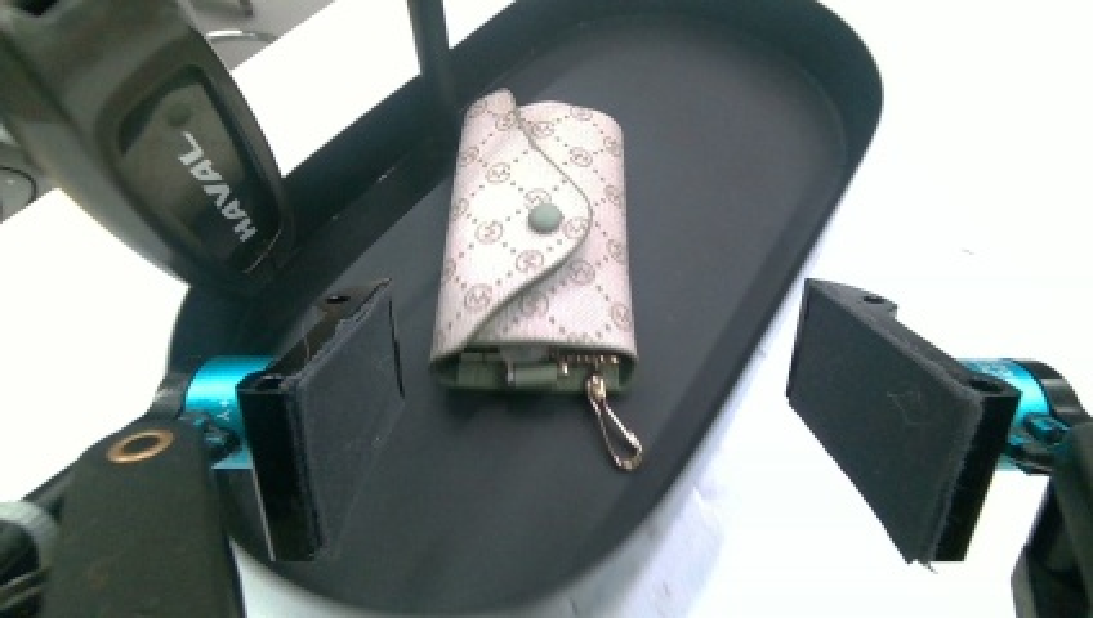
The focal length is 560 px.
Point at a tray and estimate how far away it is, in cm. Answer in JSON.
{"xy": [733, 83], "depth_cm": 25.9}
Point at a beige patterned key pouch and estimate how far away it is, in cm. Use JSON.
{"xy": [532, 333], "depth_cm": 15.8}
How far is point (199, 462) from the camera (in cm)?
6.1
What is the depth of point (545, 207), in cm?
17.1
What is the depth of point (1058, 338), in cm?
19.3
